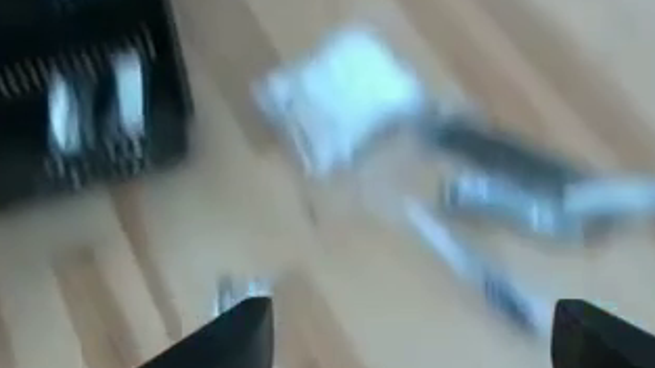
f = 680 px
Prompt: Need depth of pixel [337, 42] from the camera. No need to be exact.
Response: I'd estimate 42 centimetres.

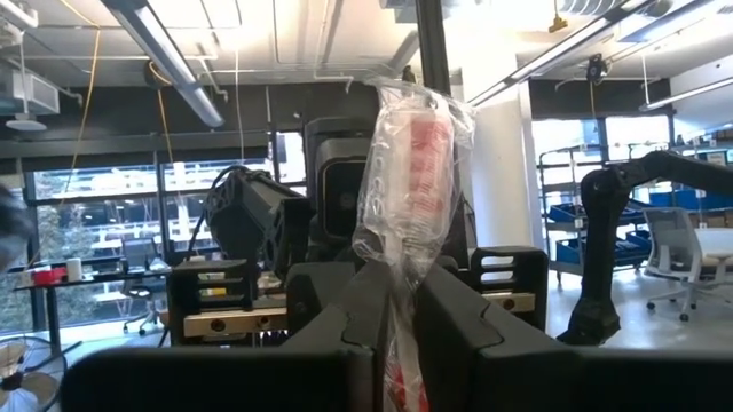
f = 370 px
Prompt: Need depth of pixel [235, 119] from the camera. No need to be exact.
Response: I'd estimate 438 centimetres.

